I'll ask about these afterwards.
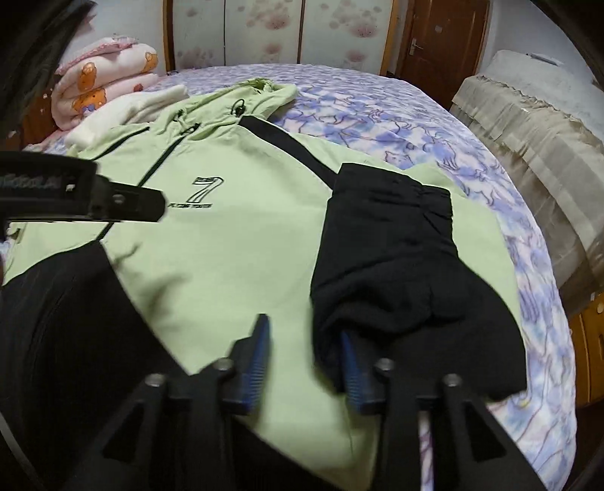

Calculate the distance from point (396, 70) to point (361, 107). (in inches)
89.3 in
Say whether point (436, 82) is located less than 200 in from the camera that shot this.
Yes
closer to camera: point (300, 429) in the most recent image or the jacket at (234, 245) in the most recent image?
Point (300, 429) in the most recent image
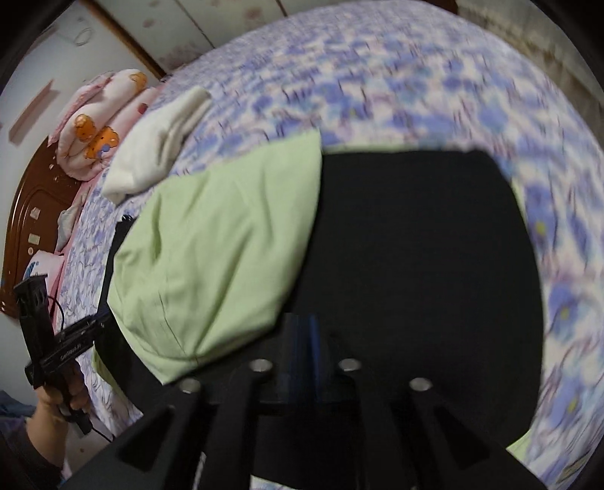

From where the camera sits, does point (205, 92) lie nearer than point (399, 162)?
No
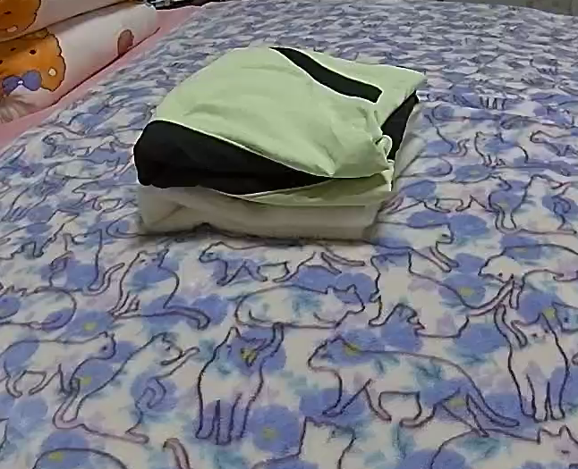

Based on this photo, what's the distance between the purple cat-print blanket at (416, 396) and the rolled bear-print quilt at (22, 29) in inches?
43.3 in
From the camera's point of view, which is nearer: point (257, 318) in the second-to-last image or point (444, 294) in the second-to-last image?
Point (444, 294) in the second-to-last image
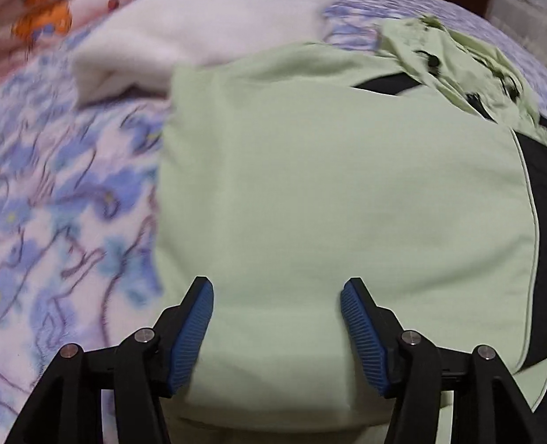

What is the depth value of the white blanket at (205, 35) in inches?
8.3 in
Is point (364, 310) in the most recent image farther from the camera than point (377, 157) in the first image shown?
No
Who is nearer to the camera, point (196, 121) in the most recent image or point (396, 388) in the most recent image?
Point (396, 388) in the most recent image
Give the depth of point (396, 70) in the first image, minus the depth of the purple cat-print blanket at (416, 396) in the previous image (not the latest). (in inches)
51.3 in
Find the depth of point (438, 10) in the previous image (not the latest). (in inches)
55.2 in
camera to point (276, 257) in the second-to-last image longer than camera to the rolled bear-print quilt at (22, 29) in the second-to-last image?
No
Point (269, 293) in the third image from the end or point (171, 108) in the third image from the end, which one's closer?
Point (269, 293) in the third image from the end
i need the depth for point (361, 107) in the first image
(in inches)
16.4 in
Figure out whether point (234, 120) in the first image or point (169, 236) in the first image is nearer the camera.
Point (169, 236) in the first image
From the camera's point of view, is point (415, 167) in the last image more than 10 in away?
No
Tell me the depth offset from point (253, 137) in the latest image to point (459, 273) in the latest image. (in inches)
-1.6 in
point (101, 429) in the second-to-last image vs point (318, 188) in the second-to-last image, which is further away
Point (318, 188) in the second-to-last image
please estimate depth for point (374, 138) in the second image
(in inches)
8.6 in
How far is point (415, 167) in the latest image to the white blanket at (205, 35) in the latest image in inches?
8.6 in
